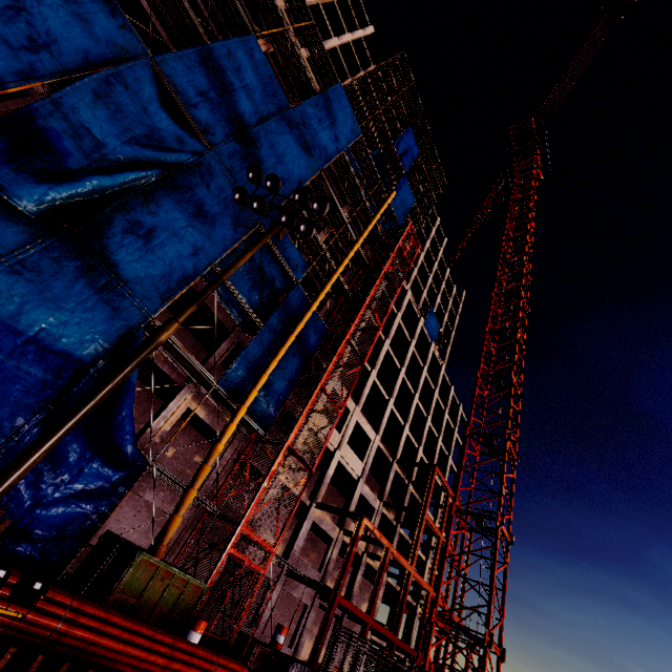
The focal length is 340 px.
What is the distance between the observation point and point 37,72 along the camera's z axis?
11.3 meters

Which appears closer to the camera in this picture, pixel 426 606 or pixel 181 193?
pixel 181 193

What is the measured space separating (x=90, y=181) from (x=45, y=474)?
32.2 feet

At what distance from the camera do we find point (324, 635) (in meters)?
16.5

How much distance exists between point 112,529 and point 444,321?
50518mm

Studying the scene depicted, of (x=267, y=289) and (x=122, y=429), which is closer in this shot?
(x=122, y=429)

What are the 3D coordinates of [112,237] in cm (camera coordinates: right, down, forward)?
(-837, -368, 1260)

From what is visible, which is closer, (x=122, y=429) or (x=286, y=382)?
(x=122, y=429)

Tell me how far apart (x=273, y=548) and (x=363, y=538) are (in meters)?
9.78

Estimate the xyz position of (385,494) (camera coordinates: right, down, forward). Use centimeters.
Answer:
(435, 1379, 2933)

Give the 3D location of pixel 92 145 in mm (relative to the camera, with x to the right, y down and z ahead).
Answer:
(-8777, -6882, 12133)

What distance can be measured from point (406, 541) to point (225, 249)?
31.4 metres

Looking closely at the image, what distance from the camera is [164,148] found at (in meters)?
14.2

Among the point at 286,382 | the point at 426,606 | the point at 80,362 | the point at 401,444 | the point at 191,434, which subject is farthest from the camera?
the point at 401,444

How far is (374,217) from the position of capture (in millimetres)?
27656

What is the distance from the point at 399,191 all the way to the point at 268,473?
38.0 metres

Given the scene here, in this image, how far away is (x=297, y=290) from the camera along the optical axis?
799 inches

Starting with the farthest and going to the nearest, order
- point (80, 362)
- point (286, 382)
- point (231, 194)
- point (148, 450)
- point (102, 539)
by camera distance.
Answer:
point (286, 382) > point (231, 194) > point (148, 450) > point (80, 362) > point (102, 539)

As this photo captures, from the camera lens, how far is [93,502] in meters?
11.3

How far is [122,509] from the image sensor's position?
17156mm

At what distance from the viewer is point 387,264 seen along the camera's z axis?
2739 centimetres

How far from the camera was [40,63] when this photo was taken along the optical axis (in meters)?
11.3

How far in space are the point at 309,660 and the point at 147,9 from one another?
107 feet
